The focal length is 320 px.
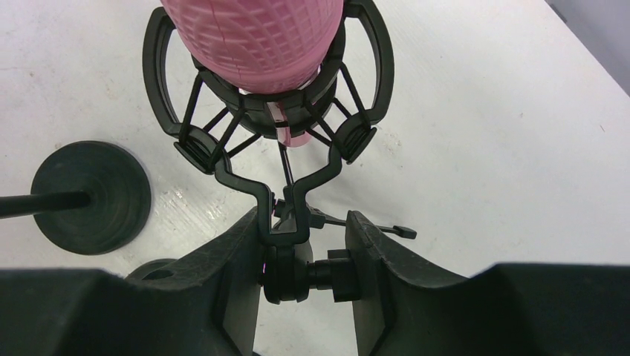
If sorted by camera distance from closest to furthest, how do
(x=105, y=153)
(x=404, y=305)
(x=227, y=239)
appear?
(x=404, y=305) → (x=227, y=239) → (x=105, y=153)

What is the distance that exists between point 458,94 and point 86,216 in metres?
0.389

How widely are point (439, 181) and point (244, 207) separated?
199mm

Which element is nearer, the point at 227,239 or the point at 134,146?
the point at 227,239

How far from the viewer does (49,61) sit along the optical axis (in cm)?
32.5

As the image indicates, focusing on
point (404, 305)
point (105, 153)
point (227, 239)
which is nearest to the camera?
point (404, 305)

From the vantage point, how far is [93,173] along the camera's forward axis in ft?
1.029

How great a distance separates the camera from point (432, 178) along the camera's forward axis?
32.5 cm

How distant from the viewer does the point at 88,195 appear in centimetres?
31.3

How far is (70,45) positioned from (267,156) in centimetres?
23.0

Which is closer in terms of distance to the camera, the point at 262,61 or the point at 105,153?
the point at 262,61

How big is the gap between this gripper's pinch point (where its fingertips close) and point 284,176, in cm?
18.0

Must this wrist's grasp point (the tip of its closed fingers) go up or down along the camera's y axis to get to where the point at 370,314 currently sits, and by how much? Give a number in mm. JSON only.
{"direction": "down", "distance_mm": 24}

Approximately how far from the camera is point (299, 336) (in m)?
0.332

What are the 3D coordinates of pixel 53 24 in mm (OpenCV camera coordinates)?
(-263, -155, 323)

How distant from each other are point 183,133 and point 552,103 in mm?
357

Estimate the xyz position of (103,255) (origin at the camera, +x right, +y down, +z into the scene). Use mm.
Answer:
(-217, 81, 331)

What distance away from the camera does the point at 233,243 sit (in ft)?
0.331

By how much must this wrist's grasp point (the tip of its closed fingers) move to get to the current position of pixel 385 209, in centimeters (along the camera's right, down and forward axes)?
(7.7, 1.4, 17.7)

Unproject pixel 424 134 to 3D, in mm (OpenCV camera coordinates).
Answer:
(112, -43, 323)

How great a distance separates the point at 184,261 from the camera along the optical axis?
0.285 feet

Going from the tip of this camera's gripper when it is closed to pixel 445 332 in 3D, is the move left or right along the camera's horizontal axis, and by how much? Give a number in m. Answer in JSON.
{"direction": "right", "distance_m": 0.025}

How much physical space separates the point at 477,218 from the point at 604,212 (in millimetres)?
129

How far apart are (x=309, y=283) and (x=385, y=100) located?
7.5 centimetres

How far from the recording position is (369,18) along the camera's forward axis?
0.120 m

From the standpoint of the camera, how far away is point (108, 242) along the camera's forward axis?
0.318m

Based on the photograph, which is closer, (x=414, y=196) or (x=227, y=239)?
(x=227, y=239)
